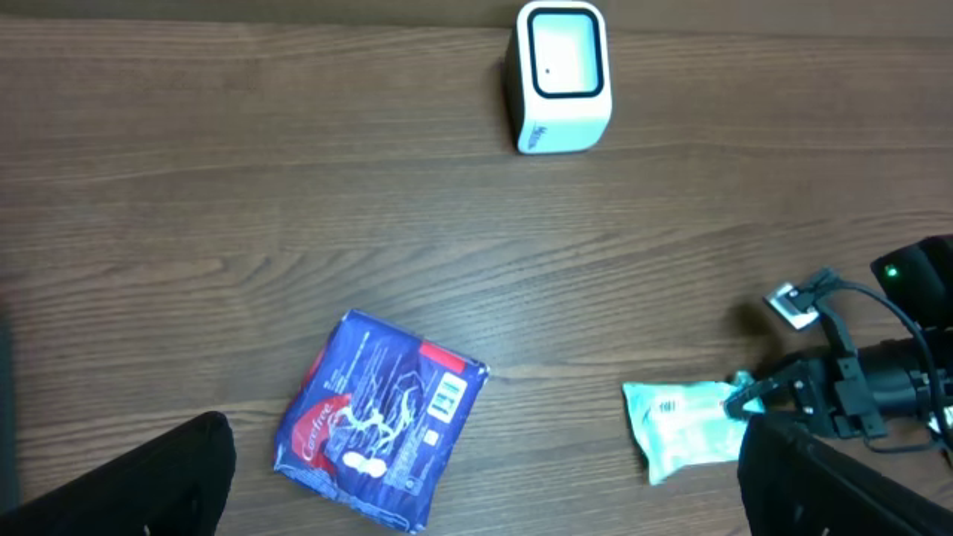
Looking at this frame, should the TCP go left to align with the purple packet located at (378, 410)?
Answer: yep
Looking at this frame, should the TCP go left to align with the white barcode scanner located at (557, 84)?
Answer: nope
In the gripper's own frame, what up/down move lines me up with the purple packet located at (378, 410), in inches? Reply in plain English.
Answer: For the arm to point straight at the purple packet located at (378, 410), its up/down shift in the gripper's frame is 6.7 in down.
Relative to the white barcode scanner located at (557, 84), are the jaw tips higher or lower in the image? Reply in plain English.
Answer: The jaw tips are lower in the image.
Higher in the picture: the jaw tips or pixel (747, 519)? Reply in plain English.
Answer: The jaw tips are higher in the picture.
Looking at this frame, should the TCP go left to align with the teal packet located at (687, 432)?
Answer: nope
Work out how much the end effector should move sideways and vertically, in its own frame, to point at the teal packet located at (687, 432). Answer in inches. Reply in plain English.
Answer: Aligning the claw with the teal packet located at (687, 432) in the end effector's frame takes 7.2 in right and 9.5 in down.
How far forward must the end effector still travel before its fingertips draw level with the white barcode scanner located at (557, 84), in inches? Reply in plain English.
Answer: The forward distance from the fingertips along the approach axis to the white barcode scanner located at (557, 84) is 16.1 in.
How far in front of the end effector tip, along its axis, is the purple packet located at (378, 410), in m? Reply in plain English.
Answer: Along the tool axis, the purple packet located at (378, 410) sits beyond the tool tip by 0.194 m.
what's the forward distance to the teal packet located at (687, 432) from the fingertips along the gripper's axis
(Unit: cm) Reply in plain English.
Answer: Along the gripper's pointing direction, the teal packet located at (687, 432) lies ahead of the fingertips by 24.5 cm.
